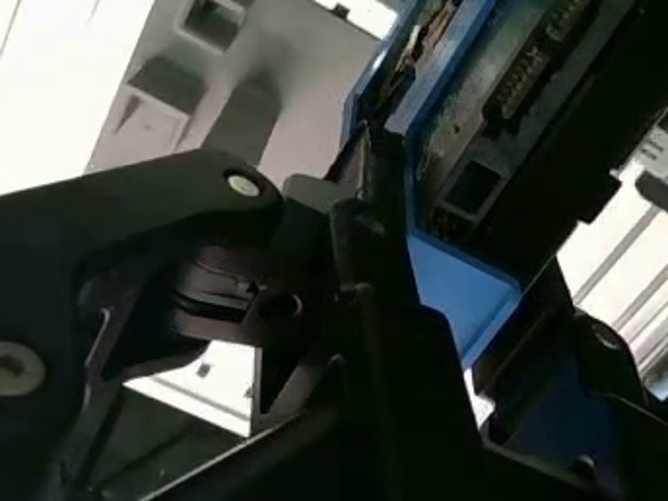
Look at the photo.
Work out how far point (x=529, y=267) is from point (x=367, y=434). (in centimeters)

6.1 centimeters

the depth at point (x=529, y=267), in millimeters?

128 millimeters

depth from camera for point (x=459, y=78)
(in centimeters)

14.2 centimeters

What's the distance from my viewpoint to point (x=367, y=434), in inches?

3.0 inches

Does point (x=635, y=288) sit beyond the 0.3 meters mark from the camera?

yep

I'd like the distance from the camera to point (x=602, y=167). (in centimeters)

12.0 centimeters

